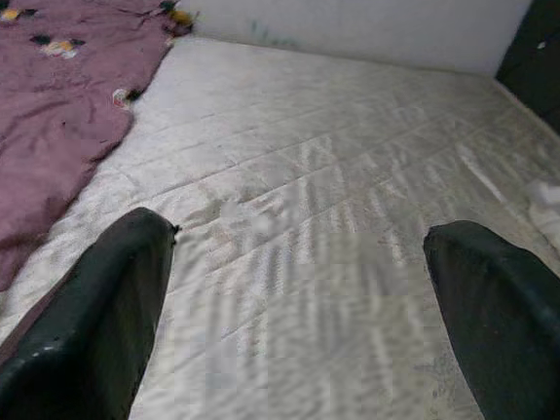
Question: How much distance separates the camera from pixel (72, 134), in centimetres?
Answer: Around 74.9cm.

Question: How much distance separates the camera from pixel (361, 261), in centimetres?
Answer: Around 62.7cm.

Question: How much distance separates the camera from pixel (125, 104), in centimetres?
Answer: Around 86.5cm.

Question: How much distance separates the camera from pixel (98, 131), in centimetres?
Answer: Around 77.8cm.

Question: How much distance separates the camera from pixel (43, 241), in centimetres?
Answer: Around 56.6cm.

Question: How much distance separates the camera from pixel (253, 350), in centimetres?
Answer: Around 48.1cm.

